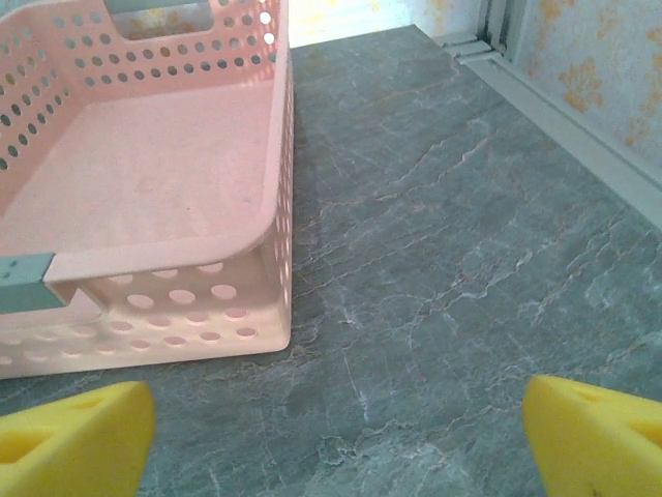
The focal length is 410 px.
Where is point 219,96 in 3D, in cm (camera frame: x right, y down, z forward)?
(-9.9, -12.7, 34.5)

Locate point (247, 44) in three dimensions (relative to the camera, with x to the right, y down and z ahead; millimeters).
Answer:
(-73, -168, 337)

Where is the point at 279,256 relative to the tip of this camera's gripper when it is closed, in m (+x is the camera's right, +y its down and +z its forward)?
(-0.021, -0.031, 0.059)

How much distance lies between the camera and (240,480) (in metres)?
0.15

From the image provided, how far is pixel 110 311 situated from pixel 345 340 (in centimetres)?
9.6

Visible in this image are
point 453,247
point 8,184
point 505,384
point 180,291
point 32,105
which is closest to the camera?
point 180,291

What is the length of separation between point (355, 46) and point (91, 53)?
0.24 meters

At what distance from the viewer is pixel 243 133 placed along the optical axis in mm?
303

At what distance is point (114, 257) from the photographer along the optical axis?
11.3 centimetres

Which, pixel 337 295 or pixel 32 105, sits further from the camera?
pixel 32 105

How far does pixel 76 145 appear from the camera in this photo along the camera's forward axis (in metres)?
0.31

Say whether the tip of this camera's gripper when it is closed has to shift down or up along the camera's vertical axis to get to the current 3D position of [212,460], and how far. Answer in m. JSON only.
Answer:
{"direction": "down", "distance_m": 0.047}

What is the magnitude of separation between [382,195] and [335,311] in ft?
0.29

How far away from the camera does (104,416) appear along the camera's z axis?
0.252 ft

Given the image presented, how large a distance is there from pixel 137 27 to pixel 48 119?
10.4cm

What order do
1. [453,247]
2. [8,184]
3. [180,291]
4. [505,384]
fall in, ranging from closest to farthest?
1. [180,291]
2. [505,384]
3. [453,247]
4. [8,184]

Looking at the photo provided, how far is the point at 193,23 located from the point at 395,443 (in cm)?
35.8

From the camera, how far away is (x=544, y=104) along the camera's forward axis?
0.35 metres

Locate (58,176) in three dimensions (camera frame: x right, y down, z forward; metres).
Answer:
(-0.198, -0.049, 0.286)

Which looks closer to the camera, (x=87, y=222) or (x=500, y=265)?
(x=500, y=265)

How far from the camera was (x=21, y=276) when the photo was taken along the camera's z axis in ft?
0.37

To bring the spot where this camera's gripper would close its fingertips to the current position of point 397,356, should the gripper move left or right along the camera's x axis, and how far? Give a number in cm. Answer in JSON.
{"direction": "right", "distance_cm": 2.7}

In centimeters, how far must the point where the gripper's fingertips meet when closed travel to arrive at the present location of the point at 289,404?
8.0

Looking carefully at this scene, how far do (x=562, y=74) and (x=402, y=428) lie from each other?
1.253ft

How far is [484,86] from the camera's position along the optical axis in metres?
0.33

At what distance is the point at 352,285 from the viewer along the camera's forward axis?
0.20 metres
